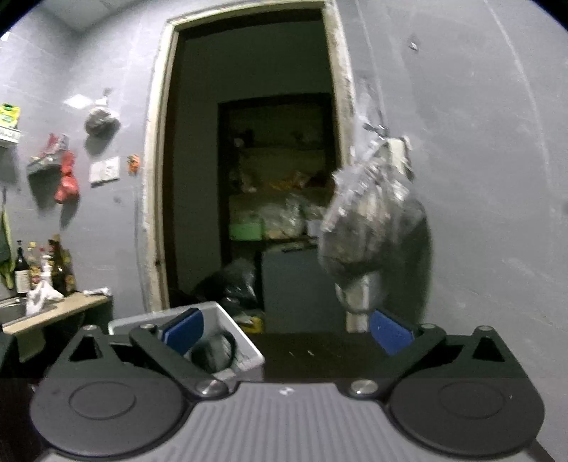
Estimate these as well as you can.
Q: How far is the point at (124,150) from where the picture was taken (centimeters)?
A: 84.2
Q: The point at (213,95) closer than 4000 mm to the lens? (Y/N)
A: Y
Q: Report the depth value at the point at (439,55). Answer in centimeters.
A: 34.2
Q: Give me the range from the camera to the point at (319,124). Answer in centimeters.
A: 200.9
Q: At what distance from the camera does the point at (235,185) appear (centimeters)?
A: 209.4
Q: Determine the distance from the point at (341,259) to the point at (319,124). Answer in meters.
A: 1.813
